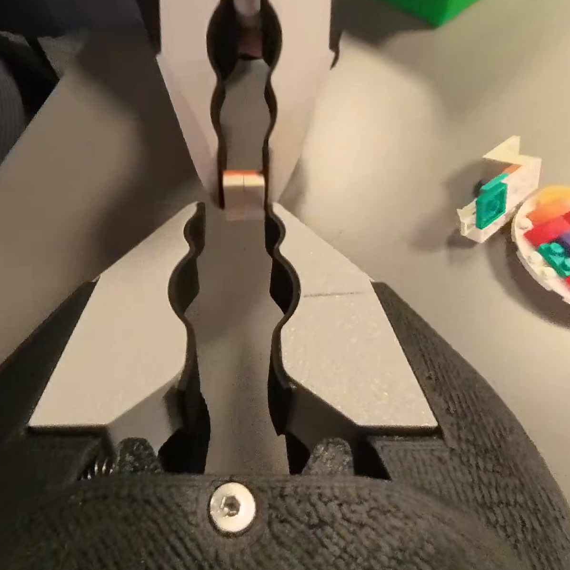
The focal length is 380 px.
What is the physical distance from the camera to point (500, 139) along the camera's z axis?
226mm

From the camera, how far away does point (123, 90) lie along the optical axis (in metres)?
0.23

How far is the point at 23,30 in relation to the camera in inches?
10.16

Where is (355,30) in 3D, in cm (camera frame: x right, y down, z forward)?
(4.9, -18.2, 26.1)

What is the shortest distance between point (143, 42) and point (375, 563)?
305 millimetres

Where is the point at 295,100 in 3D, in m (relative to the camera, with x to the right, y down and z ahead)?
(0.003, -0.071, 0.141)

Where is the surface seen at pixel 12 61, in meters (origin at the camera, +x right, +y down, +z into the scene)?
(-0.230, -0.188, 0.276)

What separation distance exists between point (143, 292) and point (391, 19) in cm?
28.4

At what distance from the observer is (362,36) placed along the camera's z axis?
0.26 meters

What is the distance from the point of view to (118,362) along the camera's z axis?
73 millimetres

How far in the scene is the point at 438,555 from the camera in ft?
0.17

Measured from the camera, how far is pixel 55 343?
0.246 feet

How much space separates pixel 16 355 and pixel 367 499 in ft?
0.22

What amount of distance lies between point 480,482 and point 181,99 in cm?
14.4

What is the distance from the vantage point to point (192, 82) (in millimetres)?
137

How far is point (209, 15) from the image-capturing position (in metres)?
0.13
